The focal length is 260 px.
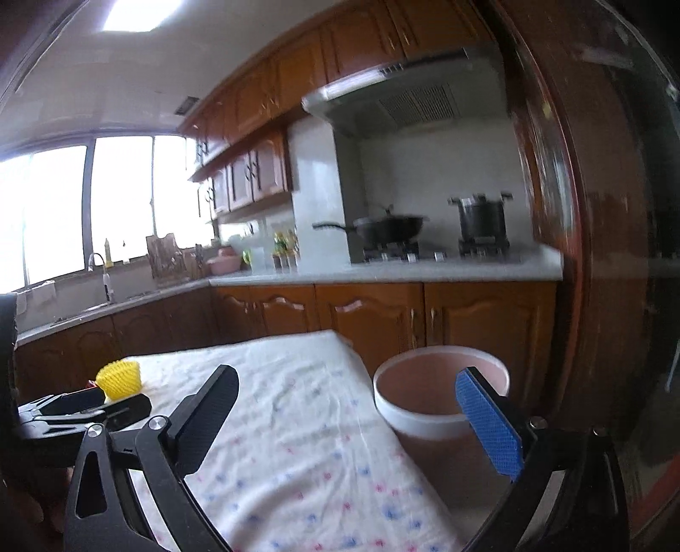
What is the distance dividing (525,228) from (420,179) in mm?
602

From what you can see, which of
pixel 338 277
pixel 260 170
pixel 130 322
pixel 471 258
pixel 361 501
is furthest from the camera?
pixel 260 170

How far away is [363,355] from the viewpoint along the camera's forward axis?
1036mm

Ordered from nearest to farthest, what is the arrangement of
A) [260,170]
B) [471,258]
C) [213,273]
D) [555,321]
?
1. [555,321]
2. [471,258]
3. [260,170]
4. [213,273]

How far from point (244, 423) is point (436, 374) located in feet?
1.099

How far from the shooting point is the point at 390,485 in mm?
199

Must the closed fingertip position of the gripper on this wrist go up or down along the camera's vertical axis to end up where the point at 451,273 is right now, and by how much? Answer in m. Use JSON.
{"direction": "up", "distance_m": 0.094}

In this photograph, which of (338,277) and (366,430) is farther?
(338,277)

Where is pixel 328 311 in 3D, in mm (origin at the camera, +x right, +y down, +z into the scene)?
(-67, 83, 1078)

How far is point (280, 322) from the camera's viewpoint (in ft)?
4.116

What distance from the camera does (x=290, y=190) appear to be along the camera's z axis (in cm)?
141.6

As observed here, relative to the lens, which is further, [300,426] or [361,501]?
[300,426]

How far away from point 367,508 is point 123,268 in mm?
2072

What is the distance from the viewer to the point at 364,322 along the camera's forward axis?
0.995m

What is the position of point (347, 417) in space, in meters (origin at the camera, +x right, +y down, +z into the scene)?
(0.003, 0.168, 0.323)

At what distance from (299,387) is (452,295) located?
1.926 ft

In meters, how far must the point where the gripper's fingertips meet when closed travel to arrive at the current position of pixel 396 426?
0.220

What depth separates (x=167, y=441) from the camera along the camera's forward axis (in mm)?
57

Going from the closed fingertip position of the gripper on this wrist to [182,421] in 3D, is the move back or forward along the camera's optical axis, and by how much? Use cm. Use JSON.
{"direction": "back", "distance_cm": 6.4}

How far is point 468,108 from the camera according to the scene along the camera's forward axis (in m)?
0.943

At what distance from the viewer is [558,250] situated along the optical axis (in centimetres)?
75.7

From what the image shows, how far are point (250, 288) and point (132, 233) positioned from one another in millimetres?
1323

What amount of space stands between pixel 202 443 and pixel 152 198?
8.114 feet

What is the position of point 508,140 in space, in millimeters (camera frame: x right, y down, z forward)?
(822, -760, 961)

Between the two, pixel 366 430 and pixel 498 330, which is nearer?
pixel 366 430

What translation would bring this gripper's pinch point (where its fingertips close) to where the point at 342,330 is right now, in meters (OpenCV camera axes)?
(-0.011, 0.122, 0.934)

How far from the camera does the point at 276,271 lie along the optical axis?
149.2 centimetres
